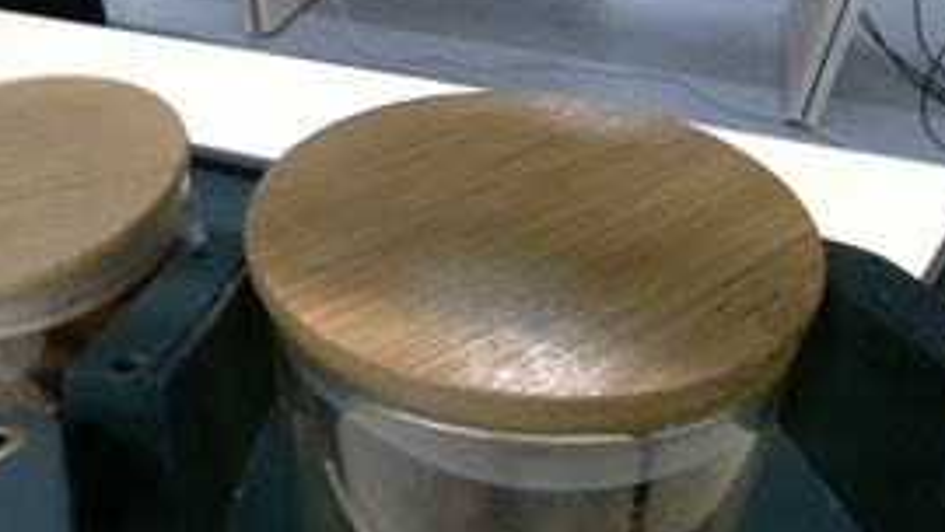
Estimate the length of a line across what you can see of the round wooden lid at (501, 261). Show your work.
Physical size ≈ 5.2 cm
Edges: (249, 243), (821, 284)
Size in pixels = √((821 − 249)² + (284 − 243)²) = 573 px
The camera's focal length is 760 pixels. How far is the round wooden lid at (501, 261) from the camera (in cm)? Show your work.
Depth = focal length × physical size ÷ size in pixels = 760 × 5.2 ÷ 573 = 6.9 cm
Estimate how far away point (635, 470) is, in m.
0.063
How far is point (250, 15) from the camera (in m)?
1.691
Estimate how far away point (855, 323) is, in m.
0.075
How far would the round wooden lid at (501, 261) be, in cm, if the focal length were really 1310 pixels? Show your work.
Depth = focal length × physical size ÷ size in pixels = 1310 × 5.2 ÷ 573 = 11.9 cm
